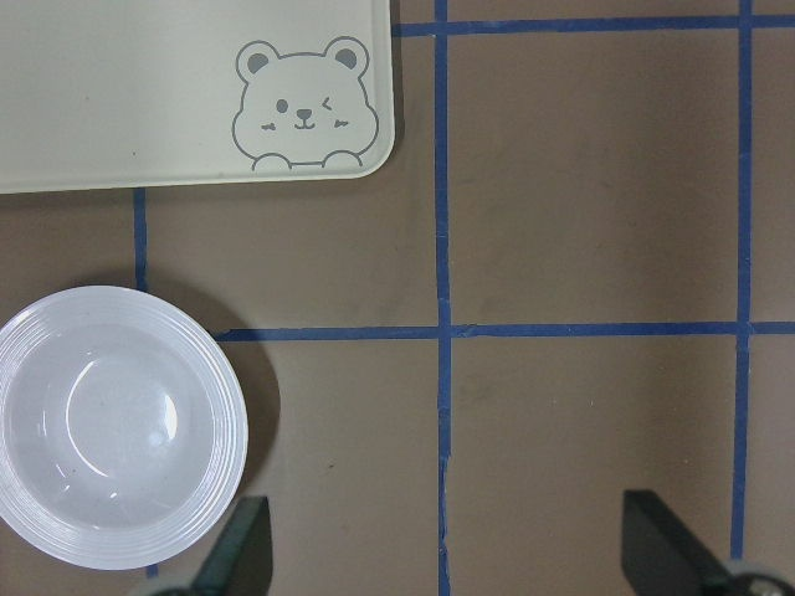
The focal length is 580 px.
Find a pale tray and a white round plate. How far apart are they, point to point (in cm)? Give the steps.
Pale tray: at (124, 99), depth ≈ 45.7 cm
White round plate: at (112, 441), depth ≈ 47.4 cm
Gap in the image plane ≈ 27.6 cm
Depth gap = 47.4 - 45.7 = 1.7 cm
Distance = sqrt(gap in the image plane^2 + depth gap^2) = sqrt(27.6^2 + 1.7^2) = 27.7 cm
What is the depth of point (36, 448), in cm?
46.4
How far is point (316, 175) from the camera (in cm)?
45.8
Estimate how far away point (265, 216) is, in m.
0.464
